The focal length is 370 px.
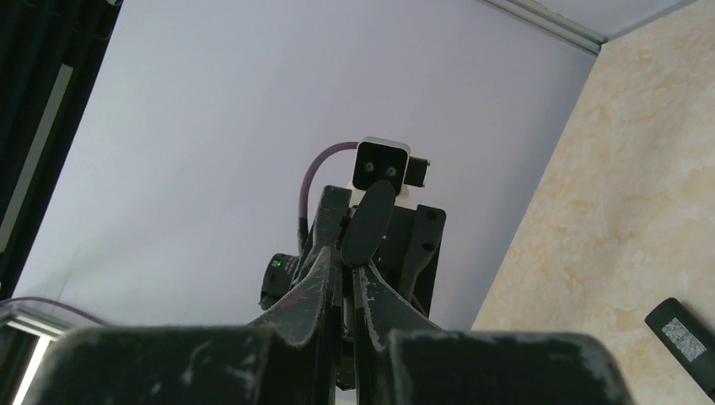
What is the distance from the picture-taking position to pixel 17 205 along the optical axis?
1.94m

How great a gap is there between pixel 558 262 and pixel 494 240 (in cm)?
22.7

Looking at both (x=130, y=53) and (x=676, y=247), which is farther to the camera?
(x=130, y=53)

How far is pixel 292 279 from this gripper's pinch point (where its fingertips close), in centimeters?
18.5

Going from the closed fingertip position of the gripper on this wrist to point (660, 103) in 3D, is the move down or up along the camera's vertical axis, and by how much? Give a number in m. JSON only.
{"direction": "up", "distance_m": 0.165}

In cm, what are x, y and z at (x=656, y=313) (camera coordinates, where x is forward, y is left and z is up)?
(37.9, -31.4, -11.4)

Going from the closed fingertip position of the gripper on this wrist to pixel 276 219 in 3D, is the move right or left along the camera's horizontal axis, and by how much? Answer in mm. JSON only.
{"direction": "left", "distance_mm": 171}

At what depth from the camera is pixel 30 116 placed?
72.48 inches

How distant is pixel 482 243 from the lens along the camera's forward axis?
31.80 inches

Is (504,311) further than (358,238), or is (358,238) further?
(504,311)

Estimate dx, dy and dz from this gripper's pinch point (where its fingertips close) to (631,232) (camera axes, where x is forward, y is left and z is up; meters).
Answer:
(0.321, -0.361, -0.015)

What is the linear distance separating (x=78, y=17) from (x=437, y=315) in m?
2.38

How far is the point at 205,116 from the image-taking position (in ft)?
2.48

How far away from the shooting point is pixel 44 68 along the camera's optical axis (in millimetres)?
1853

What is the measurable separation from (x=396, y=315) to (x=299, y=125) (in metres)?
0.72

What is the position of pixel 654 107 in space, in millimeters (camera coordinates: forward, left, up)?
(520, -429, 141)

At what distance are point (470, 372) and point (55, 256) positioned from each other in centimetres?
99.9

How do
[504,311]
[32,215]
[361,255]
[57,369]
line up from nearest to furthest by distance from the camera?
1. [57,369]
2. [361,255]
3. [504,311]
4. [32,215]

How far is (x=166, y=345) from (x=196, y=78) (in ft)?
2.72

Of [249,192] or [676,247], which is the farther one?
[249,192]

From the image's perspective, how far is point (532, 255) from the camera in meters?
0.66

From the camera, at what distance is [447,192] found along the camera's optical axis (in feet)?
2.60

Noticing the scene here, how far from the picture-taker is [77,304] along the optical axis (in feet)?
2.58

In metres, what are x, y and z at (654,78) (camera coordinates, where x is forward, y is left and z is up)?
(0.545, -0.449, 0.192)

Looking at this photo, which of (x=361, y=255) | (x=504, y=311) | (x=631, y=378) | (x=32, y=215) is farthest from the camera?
(x=32, y=215)

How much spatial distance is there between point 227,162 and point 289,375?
77.9 centimetres

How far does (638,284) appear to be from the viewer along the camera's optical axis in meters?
0.43
